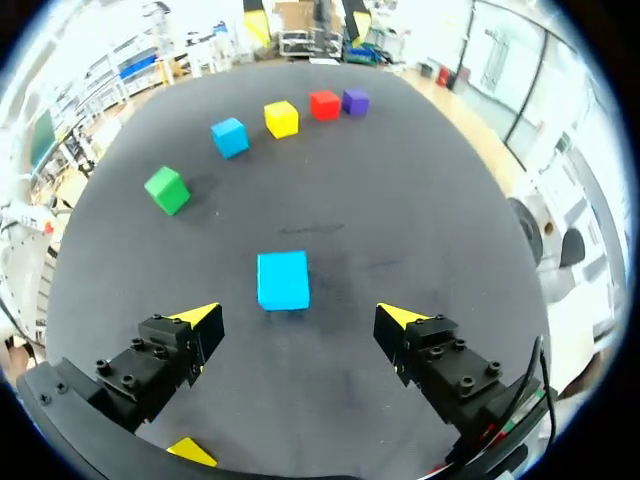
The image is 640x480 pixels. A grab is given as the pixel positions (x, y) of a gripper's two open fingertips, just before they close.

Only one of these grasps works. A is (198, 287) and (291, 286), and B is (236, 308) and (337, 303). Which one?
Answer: B

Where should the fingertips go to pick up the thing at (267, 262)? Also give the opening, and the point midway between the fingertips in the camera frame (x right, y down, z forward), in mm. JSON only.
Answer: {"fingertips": [[247, 287], [322, 286]], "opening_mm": 52, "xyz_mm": [-14, 37, 139]}

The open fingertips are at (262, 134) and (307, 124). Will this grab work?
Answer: Yes

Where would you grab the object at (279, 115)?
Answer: [[261, 129], [300, 119]]

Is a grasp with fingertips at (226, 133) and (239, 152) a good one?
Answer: Yes

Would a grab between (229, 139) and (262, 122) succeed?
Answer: No

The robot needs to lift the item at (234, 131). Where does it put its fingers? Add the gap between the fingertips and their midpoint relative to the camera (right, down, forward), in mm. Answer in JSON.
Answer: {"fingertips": [[210, 153], [250, 134]], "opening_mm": 53, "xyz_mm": [-85, -101, 214]}

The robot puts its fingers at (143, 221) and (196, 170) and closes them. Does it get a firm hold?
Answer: Yes

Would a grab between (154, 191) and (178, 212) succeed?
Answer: Yes

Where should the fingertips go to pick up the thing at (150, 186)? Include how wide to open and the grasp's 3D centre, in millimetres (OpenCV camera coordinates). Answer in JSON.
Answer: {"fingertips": [[146, 206], [198, 186]], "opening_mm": 62, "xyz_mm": [-133, -36, 176]}

